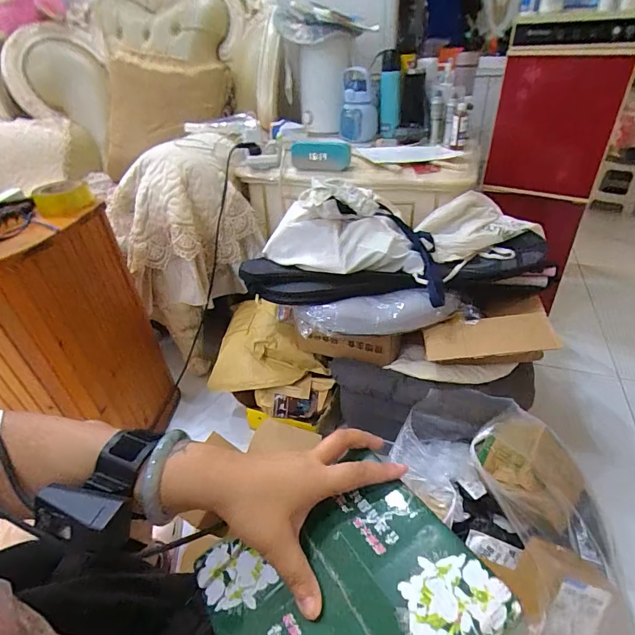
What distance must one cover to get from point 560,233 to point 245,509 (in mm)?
1423

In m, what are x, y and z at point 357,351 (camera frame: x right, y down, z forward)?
(0.098, 0.083, 0.975)

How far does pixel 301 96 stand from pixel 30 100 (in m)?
1.451

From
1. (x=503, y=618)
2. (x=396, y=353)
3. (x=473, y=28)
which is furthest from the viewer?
(x=473, y=28)

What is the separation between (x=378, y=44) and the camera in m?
1.397

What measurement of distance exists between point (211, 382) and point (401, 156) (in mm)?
822

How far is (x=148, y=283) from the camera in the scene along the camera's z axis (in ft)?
3.898

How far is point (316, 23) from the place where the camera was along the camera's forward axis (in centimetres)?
133.6

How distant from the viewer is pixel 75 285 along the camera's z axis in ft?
2.893

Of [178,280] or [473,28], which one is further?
[473,28]

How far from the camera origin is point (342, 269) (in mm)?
883

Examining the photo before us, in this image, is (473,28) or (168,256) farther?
(473,28)

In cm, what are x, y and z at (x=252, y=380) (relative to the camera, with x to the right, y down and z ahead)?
(-17.2, 16.7, 107.0)

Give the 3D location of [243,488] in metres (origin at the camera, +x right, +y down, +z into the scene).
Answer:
(-0.058, 0.135, 0.320)

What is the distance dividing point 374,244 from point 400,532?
0.642 meters

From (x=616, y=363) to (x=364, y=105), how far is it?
1183 mm

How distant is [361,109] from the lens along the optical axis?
1.359 metres

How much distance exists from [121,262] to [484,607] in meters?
1.049

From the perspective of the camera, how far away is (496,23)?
6.064 ft

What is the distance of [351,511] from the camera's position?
0.349 metres

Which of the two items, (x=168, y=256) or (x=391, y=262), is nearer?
(x=391, y=262)

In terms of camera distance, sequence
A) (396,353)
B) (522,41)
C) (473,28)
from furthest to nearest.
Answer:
(473,28)
(522,41)
(396,353)

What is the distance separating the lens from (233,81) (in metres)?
1.585
